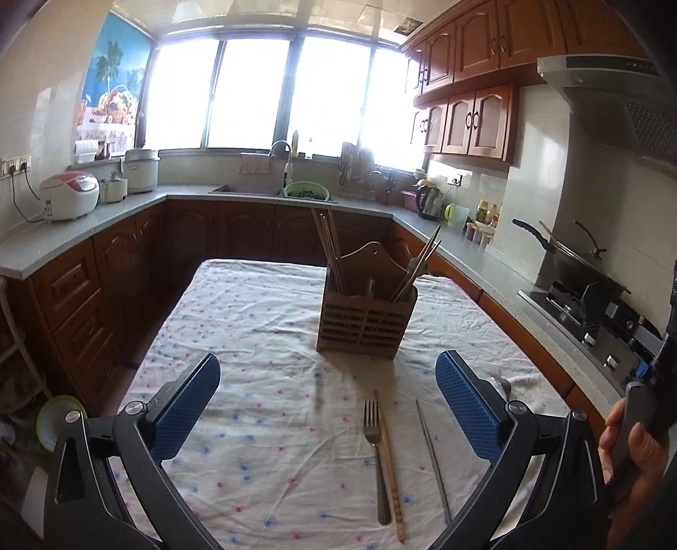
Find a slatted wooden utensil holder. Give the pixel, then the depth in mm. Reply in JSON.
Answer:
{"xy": [366, 313], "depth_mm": 406}

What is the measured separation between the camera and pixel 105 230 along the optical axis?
80.9 centimetres

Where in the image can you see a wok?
(580, 262)

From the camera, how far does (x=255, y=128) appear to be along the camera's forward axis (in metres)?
1.901

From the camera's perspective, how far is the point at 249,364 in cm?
38.1

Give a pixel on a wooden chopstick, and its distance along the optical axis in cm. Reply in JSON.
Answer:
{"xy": [389, 461], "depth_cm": 25.5}

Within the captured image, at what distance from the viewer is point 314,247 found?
1604 millimetres

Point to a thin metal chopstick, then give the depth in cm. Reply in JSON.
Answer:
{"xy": [433, 457], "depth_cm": 26.1}

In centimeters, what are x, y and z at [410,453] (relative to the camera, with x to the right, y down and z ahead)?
(10.9, 22.7, 26.8)

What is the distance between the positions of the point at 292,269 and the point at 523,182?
1049 mm

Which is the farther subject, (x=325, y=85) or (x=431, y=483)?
(x=325, y=85)

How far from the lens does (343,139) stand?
2.000 metres

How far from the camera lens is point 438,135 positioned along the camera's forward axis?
1.462 metres

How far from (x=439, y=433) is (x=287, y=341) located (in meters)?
0.294

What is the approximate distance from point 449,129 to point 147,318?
2.177 m

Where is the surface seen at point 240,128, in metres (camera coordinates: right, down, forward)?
(-0.725, -1.267, 1.882)

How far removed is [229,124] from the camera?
1850 mm

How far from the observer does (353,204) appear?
1.618 m

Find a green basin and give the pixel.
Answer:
(307, 193)

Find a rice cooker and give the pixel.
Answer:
(70, 195)

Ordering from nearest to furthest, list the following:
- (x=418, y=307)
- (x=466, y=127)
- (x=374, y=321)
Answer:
(x=374, y=321)
(x=418, y=307)
(x=466, y=127)

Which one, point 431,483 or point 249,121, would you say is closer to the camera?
point 431,483

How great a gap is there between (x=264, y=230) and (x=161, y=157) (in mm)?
1289
